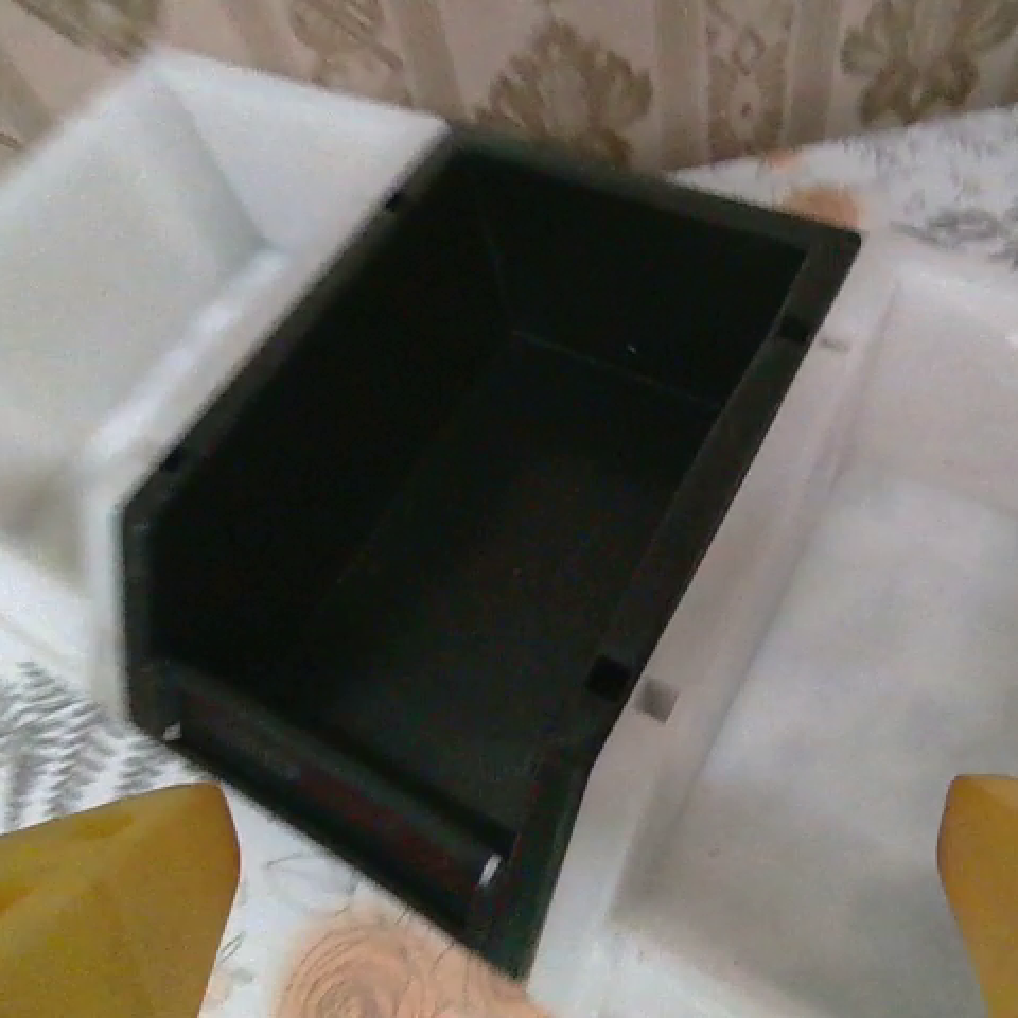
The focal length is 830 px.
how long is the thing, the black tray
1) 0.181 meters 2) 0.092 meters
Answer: 1
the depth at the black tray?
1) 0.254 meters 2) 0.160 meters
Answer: 1
